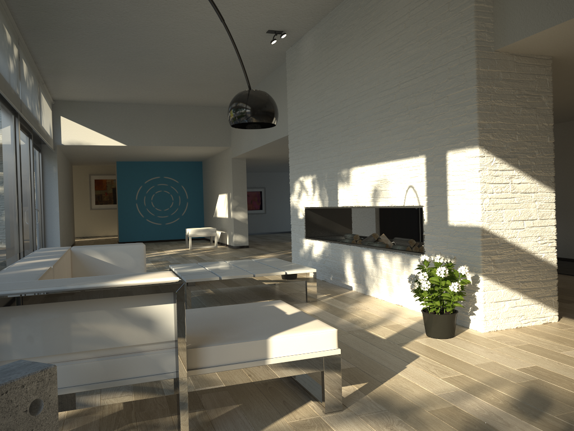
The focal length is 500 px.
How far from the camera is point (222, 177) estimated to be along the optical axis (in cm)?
1163

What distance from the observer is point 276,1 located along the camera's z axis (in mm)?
5213

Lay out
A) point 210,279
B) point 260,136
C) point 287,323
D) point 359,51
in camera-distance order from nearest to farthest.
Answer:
point 287,323 < point 210,279 < point 359,51 < point 260,136

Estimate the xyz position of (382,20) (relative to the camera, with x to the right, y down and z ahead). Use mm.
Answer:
(865, -1716, 4527)

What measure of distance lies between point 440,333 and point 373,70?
256 cm

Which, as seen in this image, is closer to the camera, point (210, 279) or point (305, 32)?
point (210, 279)

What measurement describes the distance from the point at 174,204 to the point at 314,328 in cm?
1192

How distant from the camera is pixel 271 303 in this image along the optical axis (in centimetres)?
281

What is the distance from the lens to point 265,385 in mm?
2554

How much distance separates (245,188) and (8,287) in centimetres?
901

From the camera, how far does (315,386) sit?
241cm

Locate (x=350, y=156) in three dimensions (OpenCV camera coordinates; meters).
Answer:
(0.66, -0.55, 5.20)

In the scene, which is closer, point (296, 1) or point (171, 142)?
point (296, 1)

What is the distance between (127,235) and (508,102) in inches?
451

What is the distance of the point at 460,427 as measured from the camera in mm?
2024

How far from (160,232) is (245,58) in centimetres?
753

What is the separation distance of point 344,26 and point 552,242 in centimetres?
300

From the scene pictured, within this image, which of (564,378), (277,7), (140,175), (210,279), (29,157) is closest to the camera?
(564,378)

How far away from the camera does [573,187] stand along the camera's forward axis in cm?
683

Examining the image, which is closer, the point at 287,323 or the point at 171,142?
the point at 287,323

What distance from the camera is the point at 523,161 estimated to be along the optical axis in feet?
11.7

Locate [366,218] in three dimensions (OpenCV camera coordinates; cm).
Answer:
(147, 16, 912)

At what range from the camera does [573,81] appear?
4.46 meters
